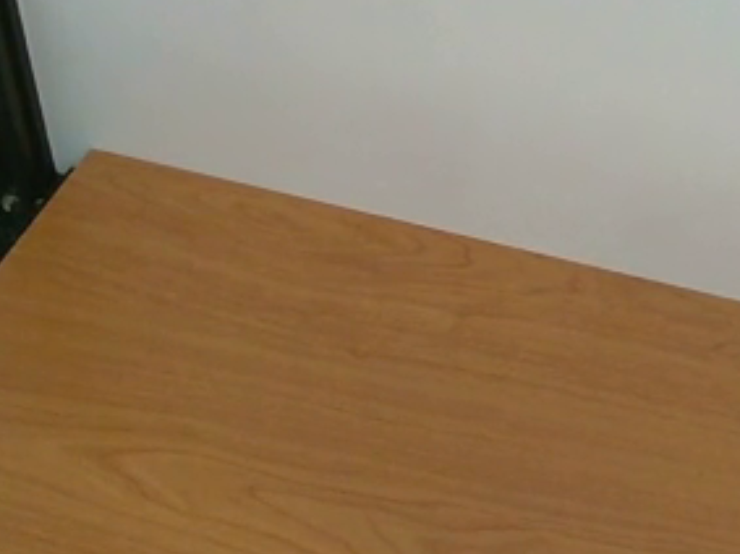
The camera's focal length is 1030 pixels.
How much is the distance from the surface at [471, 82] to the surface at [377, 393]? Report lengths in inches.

6.4 inches.

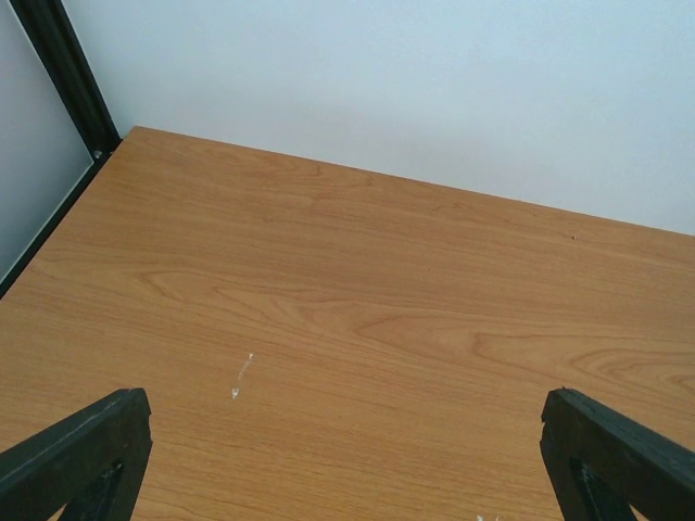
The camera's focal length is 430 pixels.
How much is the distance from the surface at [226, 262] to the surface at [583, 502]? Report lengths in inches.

14.6 inches.

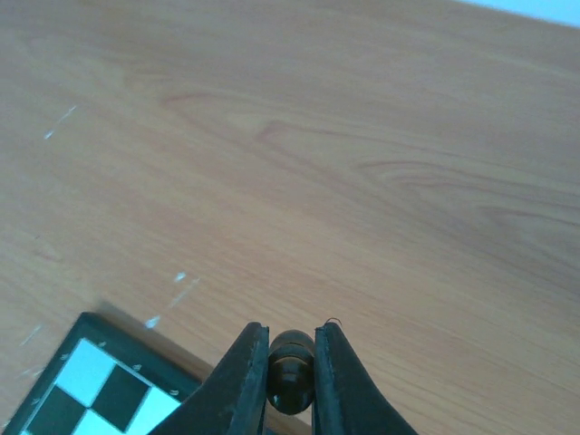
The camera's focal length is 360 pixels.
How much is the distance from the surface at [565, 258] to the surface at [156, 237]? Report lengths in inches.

11.8 inches.

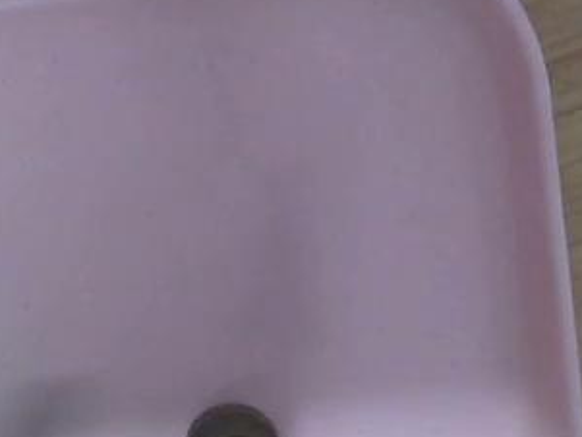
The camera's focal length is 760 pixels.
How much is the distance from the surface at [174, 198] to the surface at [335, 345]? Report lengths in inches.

1.5 inches.

